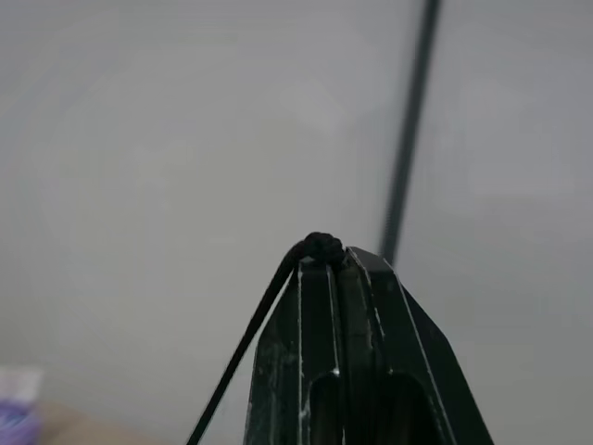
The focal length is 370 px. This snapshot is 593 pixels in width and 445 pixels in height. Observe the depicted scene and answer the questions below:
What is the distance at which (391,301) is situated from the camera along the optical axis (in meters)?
0.07

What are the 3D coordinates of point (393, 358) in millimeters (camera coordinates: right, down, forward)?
(16, 22, 59)

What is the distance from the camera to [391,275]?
0.08 metres

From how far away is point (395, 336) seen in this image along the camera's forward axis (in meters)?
0.06

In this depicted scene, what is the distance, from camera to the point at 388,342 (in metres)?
0.06

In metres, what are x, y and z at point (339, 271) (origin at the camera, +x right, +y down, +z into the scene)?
(0.010, 0.011, 0.081)

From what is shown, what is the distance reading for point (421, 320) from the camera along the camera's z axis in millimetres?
69

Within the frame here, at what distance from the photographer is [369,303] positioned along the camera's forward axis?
2.68 inches

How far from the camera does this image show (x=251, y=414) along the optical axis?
0.196 ft

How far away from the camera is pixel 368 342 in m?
0.06

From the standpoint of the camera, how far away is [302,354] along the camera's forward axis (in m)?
0.06

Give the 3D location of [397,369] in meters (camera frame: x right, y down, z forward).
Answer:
(0.017, 0.023, 0.058)
